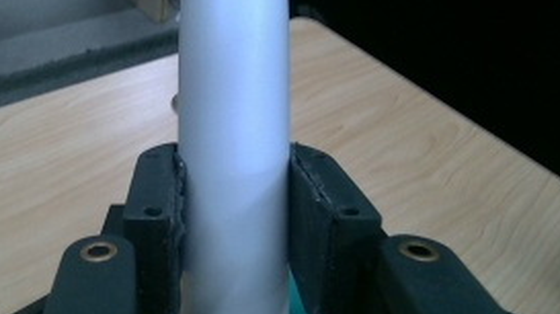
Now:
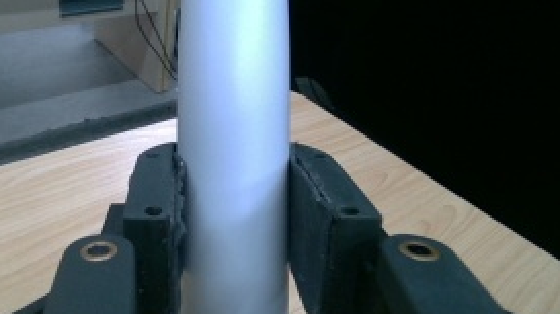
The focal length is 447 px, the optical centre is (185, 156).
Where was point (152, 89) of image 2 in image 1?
[152, 18]
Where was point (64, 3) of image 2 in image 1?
out of view
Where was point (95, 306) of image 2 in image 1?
on the gripper
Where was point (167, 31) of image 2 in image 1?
out of view
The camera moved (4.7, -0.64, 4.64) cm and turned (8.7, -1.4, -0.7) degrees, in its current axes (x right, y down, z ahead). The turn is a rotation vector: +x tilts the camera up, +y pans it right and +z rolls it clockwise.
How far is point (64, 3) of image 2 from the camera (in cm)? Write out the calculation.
Match in image 1: out of view, so can't triangulate
Depth by eye ≈ 132.6 cm
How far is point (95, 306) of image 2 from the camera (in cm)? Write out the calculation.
Match in image 1: it moves with the camera, so can't triangulate
Depth by eye ≈ 5.8 cm
